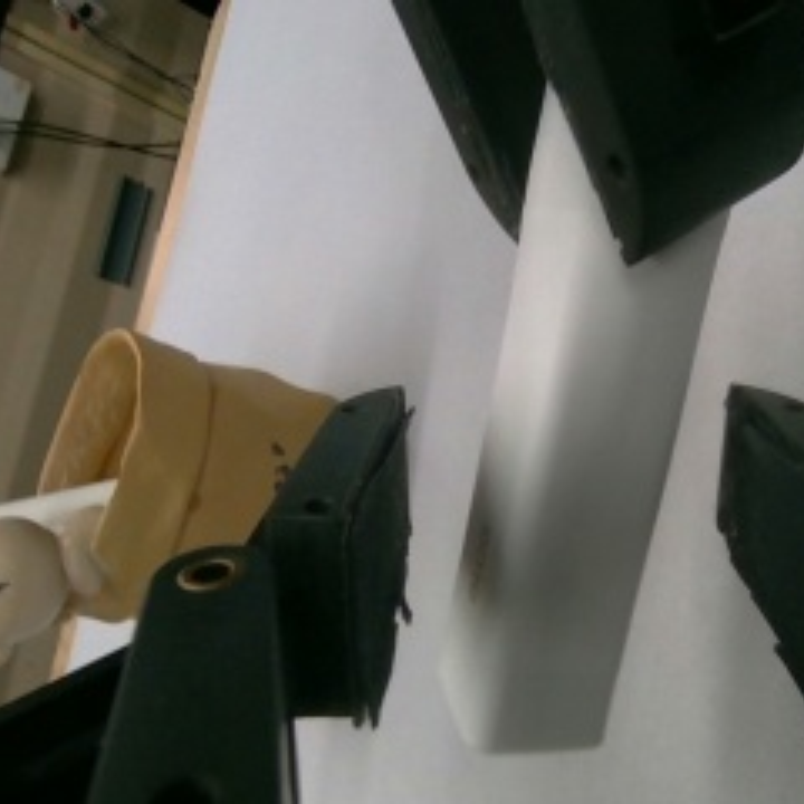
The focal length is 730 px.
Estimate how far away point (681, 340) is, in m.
0.08
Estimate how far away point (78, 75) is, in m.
1.14
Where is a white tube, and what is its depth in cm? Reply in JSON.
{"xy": [604, 316], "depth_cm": 7.9}
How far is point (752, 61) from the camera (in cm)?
6.6
